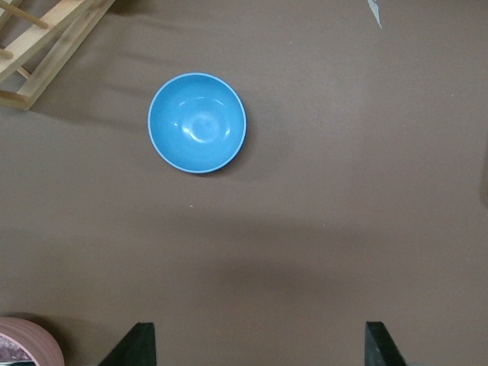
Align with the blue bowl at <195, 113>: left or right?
From what I can see, left.
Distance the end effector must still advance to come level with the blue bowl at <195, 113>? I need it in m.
0.366 m forward.
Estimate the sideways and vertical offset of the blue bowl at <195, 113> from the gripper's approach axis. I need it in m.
It's 0.118 m left and 0.150 m up.
